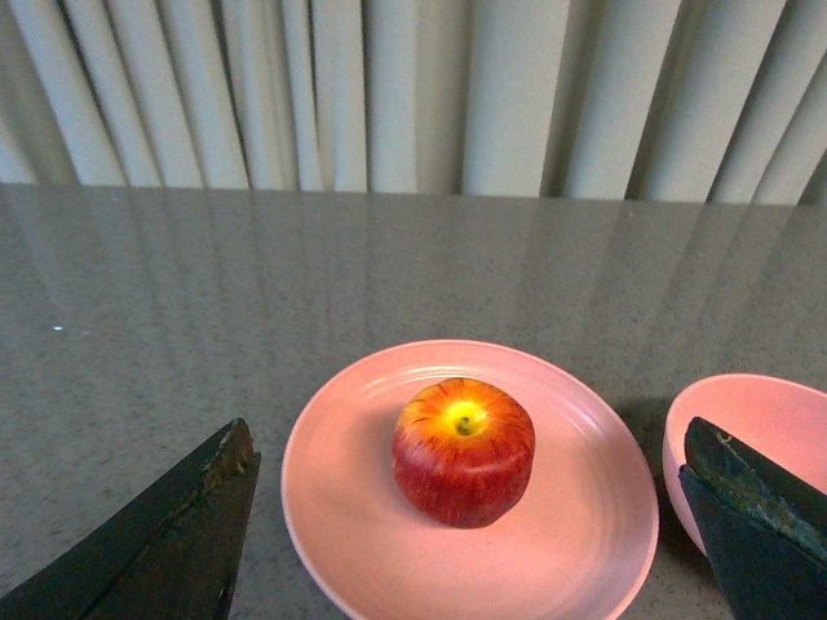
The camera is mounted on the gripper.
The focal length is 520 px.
> Could you tell me whether the apple would fit into a gap 10 cm wide?
yes
> What's the spatial distance between the plate at pixel (582, 544) and the bowl at pixel (751, 421) (centimeters)?
13.3 cm
> How far away from the viewer does the apple sit (centimeters)?
23.1 cm
> Which sits further from the lens, the bowl or the plate?
the bowl
